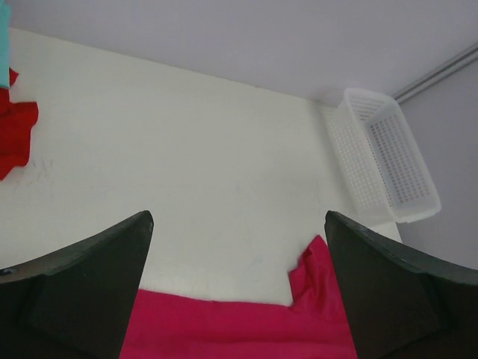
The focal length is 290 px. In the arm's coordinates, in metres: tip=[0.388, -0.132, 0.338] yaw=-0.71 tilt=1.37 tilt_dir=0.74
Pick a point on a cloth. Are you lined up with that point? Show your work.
Cloth: at (175, 327)
Where the gripper would land, going straight down: (117, 284)
Error right in the picture ≈ 0.085 m
Error up in the picture ≈ -0.051 m
Picture right, in the arm's axes = (cos(yaw), sin(yaw)) = (cos(-0.71), sin(-0.71)) = (0.758, -0.652)
Picture up, in the arm's axes = (-sin(yaw), cos(yaw)) = (0.652, 0.758)
Move = error right · picture right + error up · picture up = 0.085 · (0.758, -0.652) + (-0.051) · (0.652, 0.758) = (0.031, -0.094) m
Target = tip + move = (0.388, -0.132) + (0.031, -0.094) = (0.419, -0.226) m
Distance to move = √(0.031² + (-0.094)²) = 0.099 m
Lined up (within 0.02 m)? 0.099 ≥ 0.02, so no
